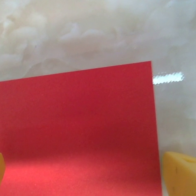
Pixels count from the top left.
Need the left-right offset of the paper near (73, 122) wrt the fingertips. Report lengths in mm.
It's 5 mm to the left.
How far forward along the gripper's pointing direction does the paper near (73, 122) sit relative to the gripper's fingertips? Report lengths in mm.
About 13 mm along the axis.
